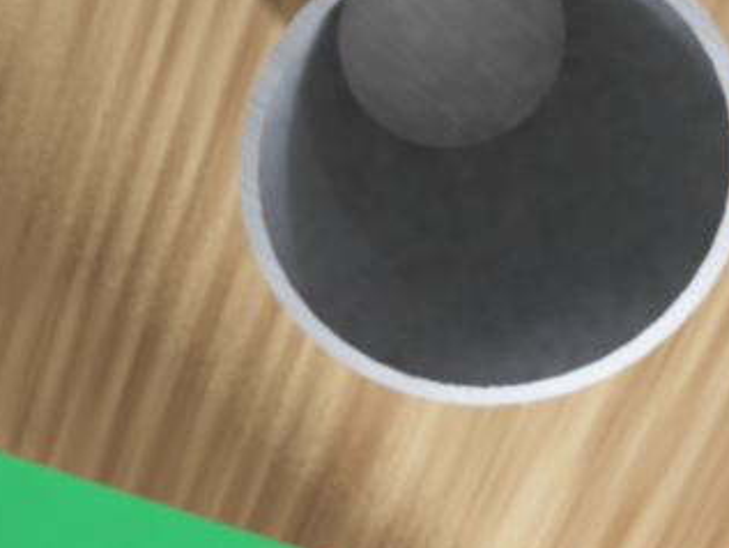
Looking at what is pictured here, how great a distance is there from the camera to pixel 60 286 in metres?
0.327

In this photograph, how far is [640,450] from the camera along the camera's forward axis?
34.6 cm

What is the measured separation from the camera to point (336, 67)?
11.66 inches

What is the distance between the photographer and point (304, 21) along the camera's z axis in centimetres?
20.3

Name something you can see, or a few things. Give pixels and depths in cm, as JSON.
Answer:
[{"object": "cup", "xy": [495, 157], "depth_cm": 30.1}]

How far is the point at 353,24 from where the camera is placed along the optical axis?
0.298m

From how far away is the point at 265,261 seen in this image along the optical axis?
218 millimetres

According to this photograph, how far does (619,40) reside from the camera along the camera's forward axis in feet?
0.849

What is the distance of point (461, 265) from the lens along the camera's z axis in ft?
0.862
